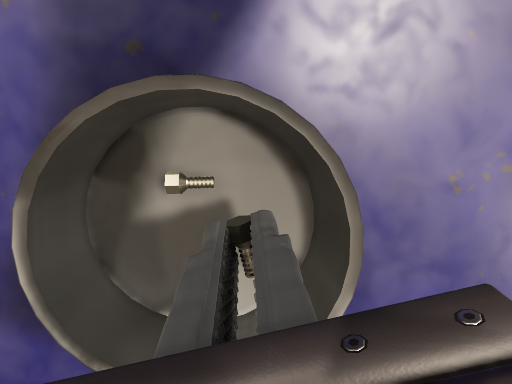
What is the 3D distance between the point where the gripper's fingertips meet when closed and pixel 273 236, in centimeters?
4.3

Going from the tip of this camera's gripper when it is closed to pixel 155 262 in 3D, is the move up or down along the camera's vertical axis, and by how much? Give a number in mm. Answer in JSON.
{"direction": "down", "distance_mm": 27}

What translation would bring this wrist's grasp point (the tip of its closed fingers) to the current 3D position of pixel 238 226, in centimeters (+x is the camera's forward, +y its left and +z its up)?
(-1.6, 0.2, 0.7)

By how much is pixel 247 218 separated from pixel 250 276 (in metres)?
0.030

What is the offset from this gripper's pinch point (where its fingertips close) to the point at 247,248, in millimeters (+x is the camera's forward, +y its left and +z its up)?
(-8, -2, -5)

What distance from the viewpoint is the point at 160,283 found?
261 mm

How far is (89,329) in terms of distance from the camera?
0.221 metres

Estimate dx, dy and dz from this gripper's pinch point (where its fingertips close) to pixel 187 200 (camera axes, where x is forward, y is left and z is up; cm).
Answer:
(6.1, 4.1, 1.7)

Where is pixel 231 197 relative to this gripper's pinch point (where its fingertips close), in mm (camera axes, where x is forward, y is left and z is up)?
(62, 11, 19)

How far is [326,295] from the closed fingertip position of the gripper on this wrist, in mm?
73

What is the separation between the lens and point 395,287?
27.2 cm

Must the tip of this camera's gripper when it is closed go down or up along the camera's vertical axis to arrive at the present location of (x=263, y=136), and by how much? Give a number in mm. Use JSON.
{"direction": "up", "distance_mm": 59}

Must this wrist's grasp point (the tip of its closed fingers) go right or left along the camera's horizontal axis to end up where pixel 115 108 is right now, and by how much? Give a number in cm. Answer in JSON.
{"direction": "left", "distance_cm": 6.5}

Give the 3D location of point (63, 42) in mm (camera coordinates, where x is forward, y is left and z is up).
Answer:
(219, 117, 91)

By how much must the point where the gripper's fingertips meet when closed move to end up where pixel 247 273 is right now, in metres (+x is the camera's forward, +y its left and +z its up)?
(-0.004, -0.002, -0.018)

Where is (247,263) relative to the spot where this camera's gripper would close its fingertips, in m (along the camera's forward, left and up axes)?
(-0.006, -0.002, -0.012)

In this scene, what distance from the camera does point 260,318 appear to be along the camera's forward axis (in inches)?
3.79

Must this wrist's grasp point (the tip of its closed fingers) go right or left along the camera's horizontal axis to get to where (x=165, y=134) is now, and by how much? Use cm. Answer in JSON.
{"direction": "left", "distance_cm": 5.3}
